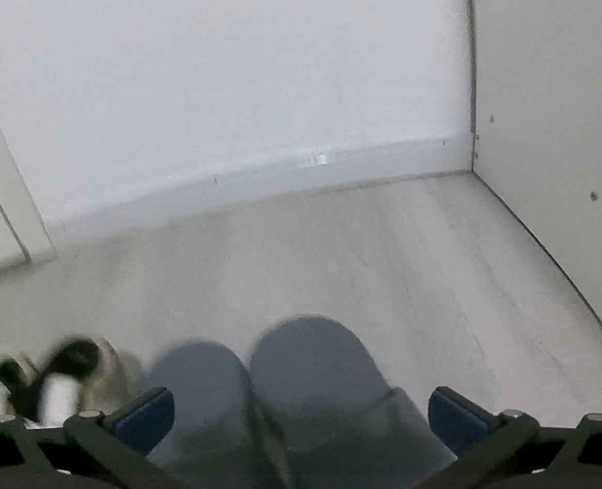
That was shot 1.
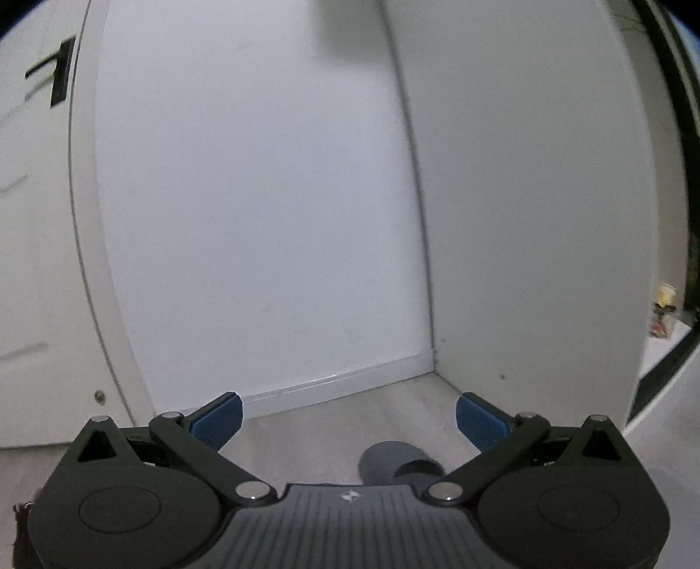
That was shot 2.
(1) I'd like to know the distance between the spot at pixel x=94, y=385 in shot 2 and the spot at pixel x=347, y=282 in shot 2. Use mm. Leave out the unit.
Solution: 695
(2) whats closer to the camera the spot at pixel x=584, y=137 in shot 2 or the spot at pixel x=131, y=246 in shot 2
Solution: spot at pixel x=584, y=137 in shot 2
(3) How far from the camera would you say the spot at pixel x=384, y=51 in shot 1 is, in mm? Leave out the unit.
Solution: 493
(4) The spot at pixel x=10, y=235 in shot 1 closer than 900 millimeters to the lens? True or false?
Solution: true
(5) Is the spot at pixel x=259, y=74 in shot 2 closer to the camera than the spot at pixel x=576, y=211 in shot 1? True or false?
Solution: false
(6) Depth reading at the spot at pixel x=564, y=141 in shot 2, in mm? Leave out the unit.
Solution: 319
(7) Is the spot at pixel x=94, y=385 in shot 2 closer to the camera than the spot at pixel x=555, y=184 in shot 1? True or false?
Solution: false
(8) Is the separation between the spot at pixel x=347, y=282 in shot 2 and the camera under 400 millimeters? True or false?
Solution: false
